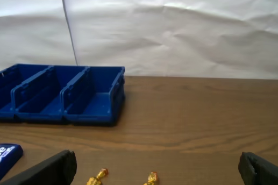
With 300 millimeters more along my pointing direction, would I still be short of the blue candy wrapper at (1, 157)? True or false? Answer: False
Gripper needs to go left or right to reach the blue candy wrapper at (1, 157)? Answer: Left
